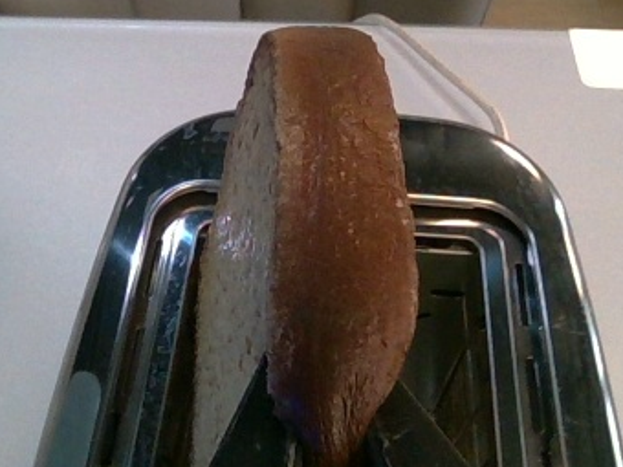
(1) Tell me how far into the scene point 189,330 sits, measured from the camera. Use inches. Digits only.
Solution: 8.5
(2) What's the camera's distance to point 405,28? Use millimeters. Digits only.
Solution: 575
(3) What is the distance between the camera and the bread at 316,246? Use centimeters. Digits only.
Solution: 8.3
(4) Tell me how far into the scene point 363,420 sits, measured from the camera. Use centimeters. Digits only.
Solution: 7.9
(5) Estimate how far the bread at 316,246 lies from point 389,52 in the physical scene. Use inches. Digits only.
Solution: 19.6
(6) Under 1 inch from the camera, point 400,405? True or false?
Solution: false
